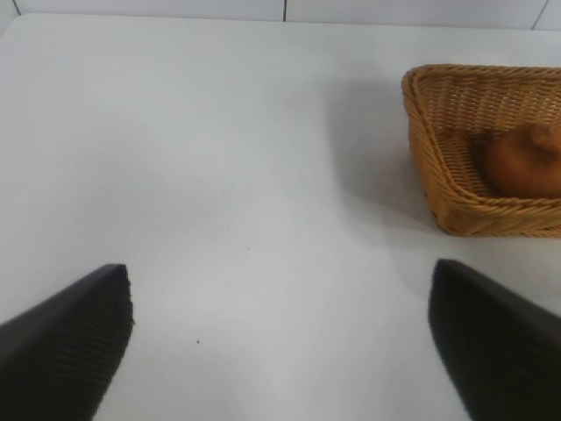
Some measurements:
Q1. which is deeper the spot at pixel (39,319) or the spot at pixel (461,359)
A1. The spot at pixel (461,359).

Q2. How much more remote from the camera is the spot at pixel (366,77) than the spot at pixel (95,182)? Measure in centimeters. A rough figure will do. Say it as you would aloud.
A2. Fifteen centimetres.

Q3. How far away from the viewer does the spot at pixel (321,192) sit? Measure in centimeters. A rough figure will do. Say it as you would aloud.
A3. Forty-seven centimetres.

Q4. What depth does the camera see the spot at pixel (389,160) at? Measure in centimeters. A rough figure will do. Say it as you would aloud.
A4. Fifty-one centimetres.

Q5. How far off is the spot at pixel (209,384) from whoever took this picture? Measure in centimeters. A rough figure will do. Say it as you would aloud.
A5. Thirty-four centimetres.

